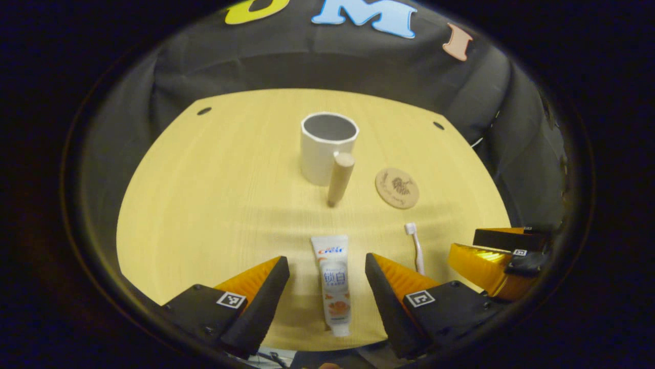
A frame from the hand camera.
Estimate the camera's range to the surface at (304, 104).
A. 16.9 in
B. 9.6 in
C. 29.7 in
A

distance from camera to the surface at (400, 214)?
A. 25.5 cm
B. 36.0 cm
A

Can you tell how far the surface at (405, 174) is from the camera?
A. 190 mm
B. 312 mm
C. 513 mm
B

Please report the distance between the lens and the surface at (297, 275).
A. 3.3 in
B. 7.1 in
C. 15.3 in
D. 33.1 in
B

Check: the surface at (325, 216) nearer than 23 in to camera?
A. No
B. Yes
B

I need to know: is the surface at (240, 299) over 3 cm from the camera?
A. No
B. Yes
B

